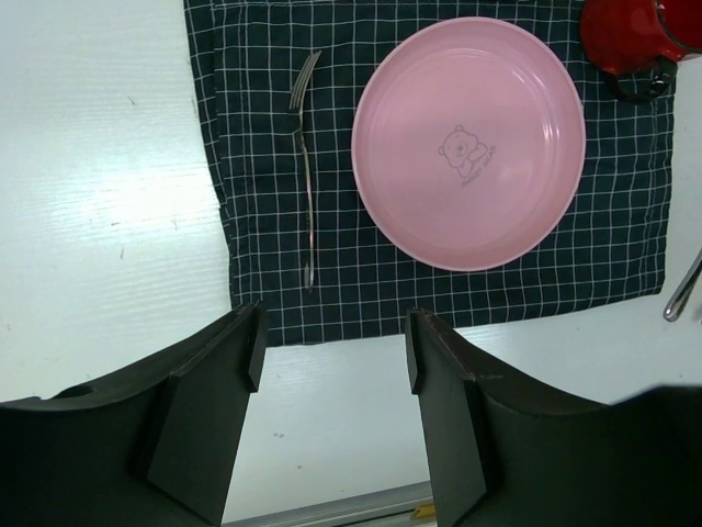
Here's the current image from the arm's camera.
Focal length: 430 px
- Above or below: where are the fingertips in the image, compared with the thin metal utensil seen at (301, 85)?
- Below
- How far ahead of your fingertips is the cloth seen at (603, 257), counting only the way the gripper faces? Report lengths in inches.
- 7.3 inches
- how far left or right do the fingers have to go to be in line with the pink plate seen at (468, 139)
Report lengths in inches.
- 4.1 inches to the right
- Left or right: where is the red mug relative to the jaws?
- Right
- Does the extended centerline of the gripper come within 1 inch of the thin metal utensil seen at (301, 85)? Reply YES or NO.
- NO
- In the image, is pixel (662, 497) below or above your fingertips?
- Below
